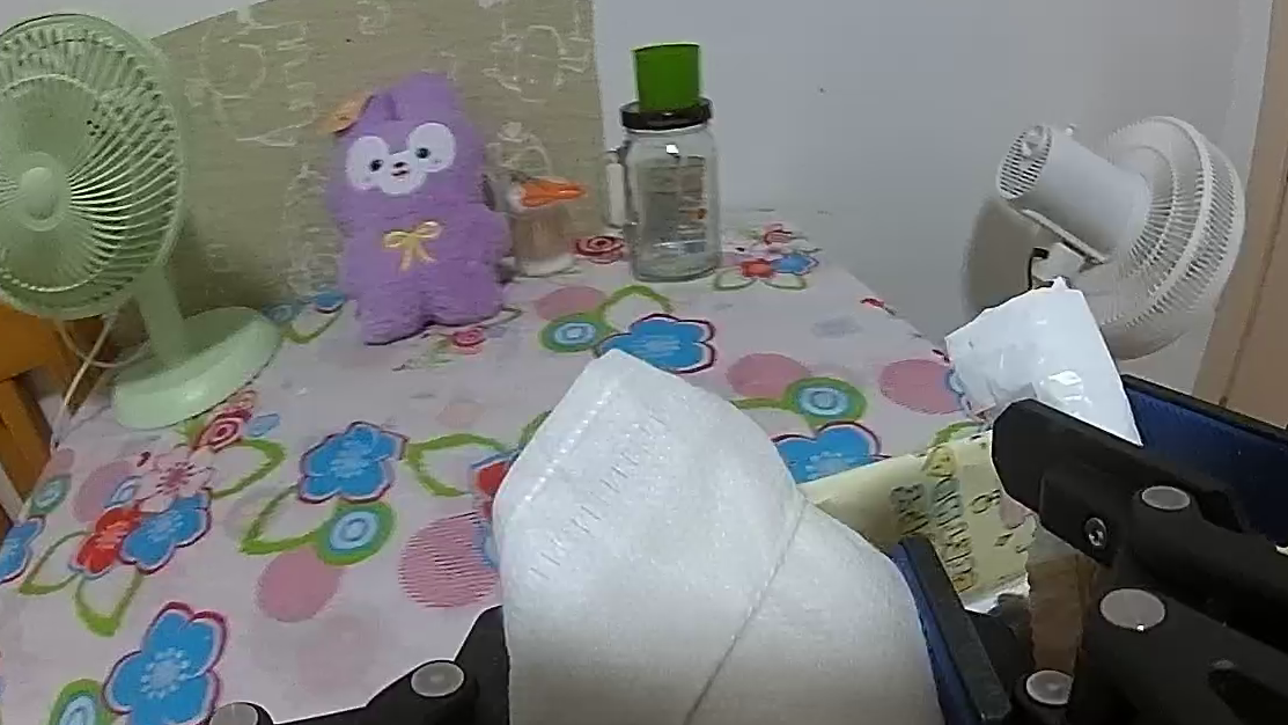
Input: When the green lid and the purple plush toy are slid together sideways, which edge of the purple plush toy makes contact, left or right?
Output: Right.
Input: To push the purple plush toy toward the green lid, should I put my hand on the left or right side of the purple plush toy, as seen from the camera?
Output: Left.
